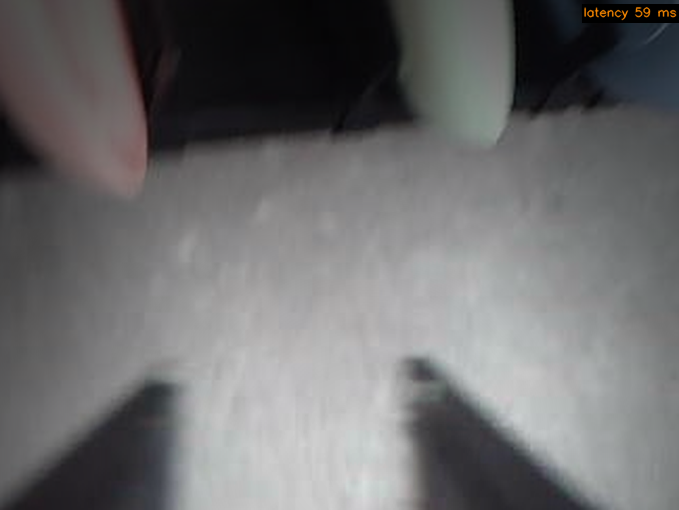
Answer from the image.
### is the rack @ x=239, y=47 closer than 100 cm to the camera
yes

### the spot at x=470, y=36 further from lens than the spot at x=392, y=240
no

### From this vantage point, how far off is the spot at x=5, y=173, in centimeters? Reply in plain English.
The camera is 38.3 cm from the spot at x=5, y=173.

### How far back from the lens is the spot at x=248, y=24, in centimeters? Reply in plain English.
About 46.0 cm from the camera.

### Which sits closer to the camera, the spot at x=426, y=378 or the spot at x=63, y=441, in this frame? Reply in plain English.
Should be the spot at x=63, y=441.

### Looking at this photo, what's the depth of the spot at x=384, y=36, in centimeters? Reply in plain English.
41.3 cm.

